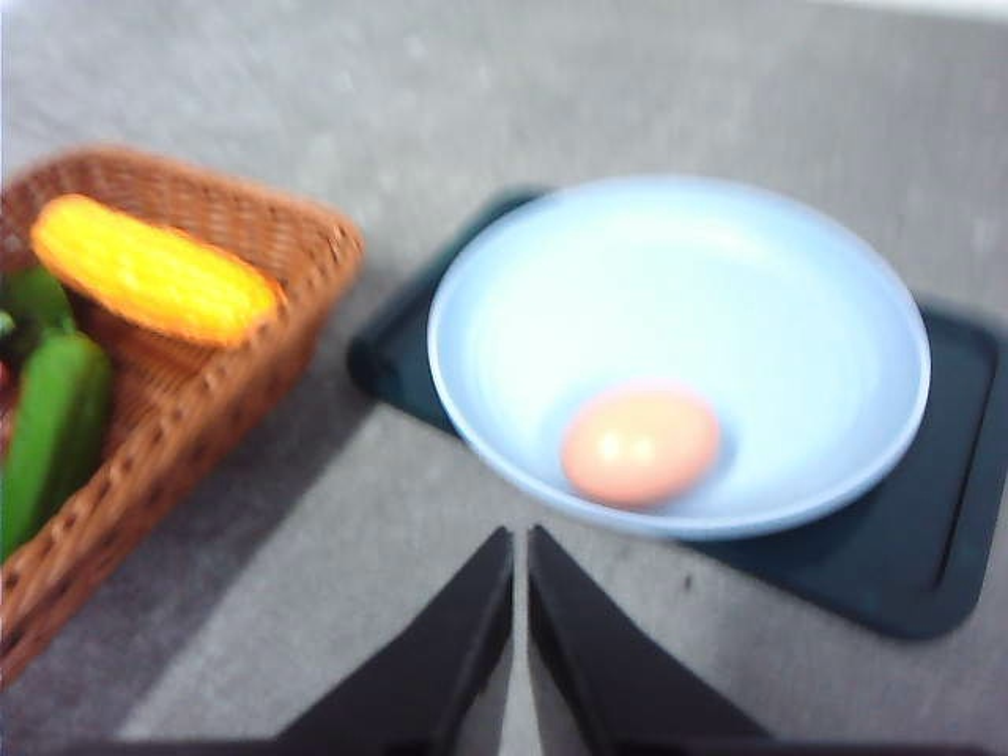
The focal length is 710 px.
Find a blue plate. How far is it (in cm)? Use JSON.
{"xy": [718, 287], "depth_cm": 33.5}
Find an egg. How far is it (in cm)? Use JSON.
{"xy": [641, 441], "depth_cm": 24.1}
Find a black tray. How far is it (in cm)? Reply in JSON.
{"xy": [893, 563], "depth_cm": 24.7}
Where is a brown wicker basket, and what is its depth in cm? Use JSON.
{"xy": [186, 400], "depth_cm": 24.7}
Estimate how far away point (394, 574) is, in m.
0.262
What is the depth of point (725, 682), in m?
0.230
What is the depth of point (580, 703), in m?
0.071
